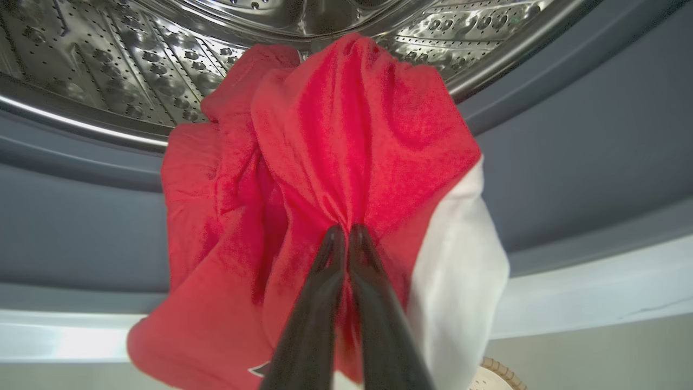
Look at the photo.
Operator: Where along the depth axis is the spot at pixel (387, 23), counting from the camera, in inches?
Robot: 13.6
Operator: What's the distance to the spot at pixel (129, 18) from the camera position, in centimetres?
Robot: 27.7
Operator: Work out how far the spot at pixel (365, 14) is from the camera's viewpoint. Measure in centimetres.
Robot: 34.9
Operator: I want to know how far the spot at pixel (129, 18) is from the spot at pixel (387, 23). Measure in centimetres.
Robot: 31.0
